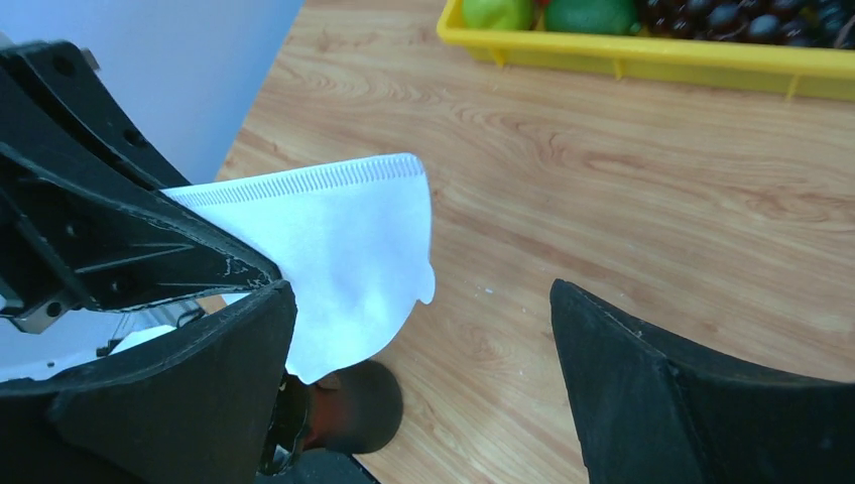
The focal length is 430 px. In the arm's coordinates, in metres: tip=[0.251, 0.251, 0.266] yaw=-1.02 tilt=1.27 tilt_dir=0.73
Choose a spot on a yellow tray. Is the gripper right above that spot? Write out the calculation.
Yellow tray: pixel (794, 71)
Spot straight below the gripper: (420, 297)
Offset right in the image ≈ 0.176 m
Offset up in the image ≈ 0.166 m
Image right, in the arm's axes = (cos(yaw), sin(yaw)) = (cos(-1.02), sin(-1.02)) = (0.523, -0.852)
Image up, in the arm's axes = (-sin(yaw), cos(yaw)) = (0.852, 0.523)
Move = offset right × image right + offset up × image up = 0.176 × (0.523, -0.852) + 0.166 × (0.852, 0.523) = (0.233, -0.063) m
Goal = tip + move = (0.251, 0.251) + (0.233, -0.063) = (0.484, 0.188) m
Distance to move = √(0.233² + (-0.063)²) = 0.241 m
Lined up (within 0.02 m)? 0.241 ≥ 0.02, so no
